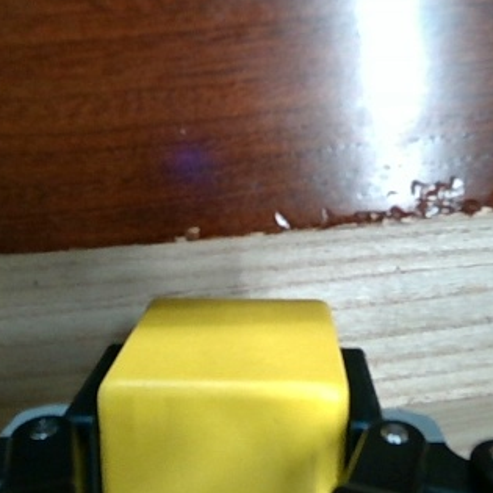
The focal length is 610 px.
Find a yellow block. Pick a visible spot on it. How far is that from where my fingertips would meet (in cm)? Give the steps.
Where the fingertips would meet: pixel (239, 381), depth: about 16.4 cm
Yellow block: pixel (224, 393), depth: about 11.7 cm
Forward = object depth - fingertip depth = 11.7 - 16.4 = -4.7 cm
Right of the fingertips: about 0.0 cm
Down from the fingertips: about -1.4 cm
Straight-line distance = sqrt(forward^2 + right^2 + down^2) = sqrt((-4.7)^2 + 0.0^2 + (-1.4)^2) = 4.9 cm
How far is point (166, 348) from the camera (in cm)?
13.4
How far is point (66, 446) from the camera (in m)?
0.111
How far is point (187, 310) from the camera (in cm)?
15.6
